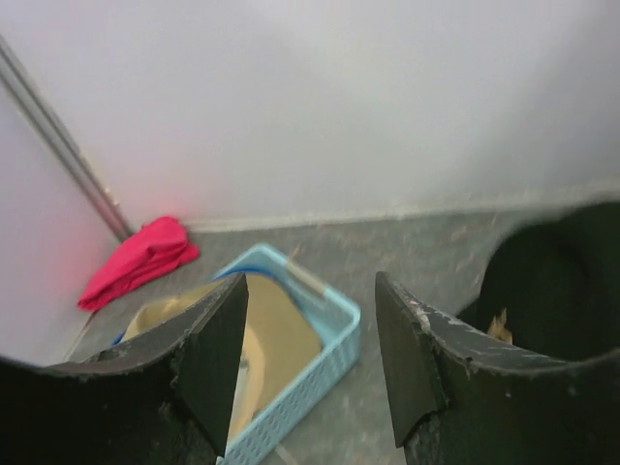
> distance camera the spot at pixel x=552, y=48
474 mm
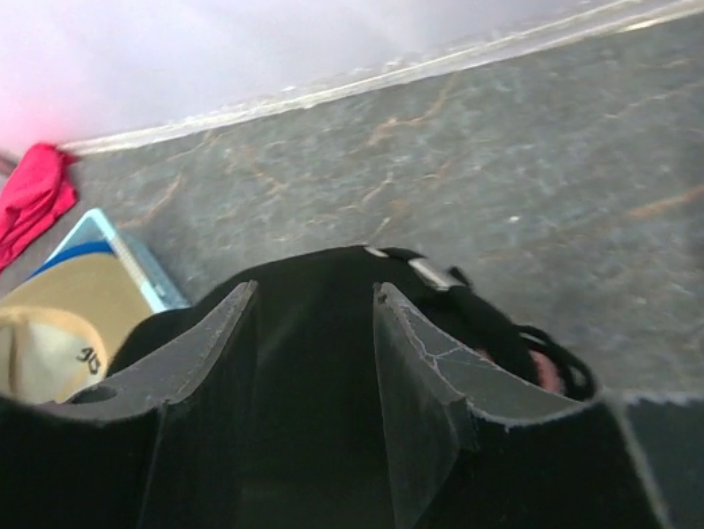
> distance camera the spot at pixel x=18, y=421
35 mm
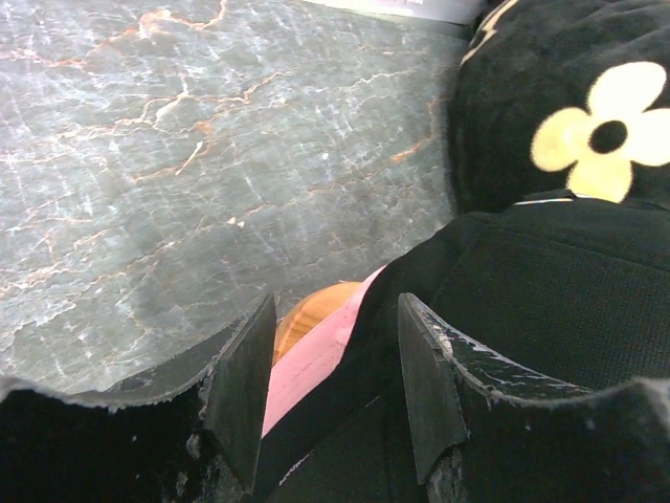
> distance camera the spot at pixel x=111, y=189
256 mm
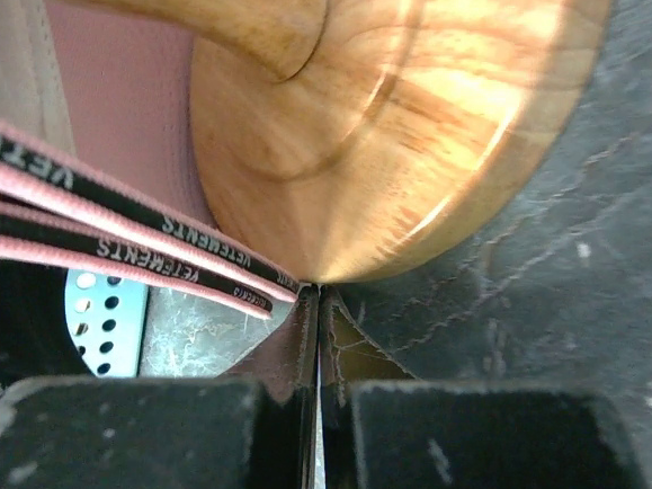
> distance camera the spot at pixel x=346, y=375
78 mm
